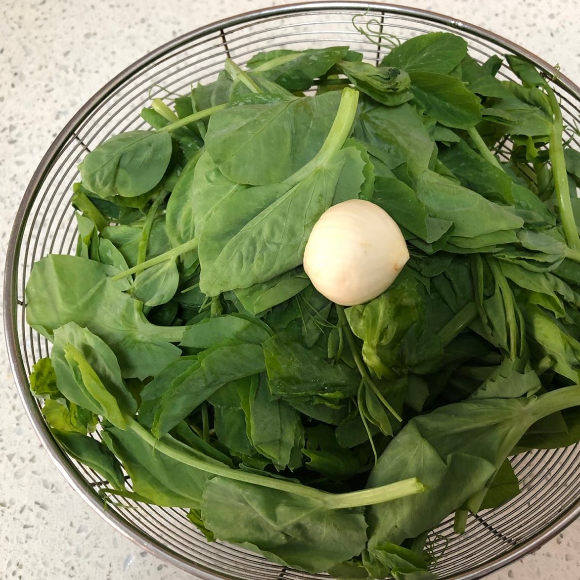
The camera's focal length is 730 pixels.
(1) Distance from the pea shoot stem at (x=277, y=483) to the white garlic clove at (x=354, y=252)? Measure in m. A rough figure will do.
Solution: ~0.09 meters
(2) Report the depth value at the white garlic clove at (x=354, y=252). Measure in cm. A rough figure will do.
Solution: About 25 centimeters from the camera.
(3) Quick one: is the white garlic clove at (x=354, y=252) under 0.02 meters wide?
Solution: no
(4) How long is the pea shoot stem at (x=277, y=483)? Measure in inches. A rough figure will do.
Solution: 4 inches end to end.
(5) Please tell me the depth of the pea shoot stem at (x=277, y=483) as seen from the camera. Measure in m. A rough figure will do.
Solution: Maybe 0.27 meters.
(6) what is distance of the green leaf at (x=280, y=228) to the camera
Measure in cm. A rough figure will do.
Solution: Looks like 26 centimeters.
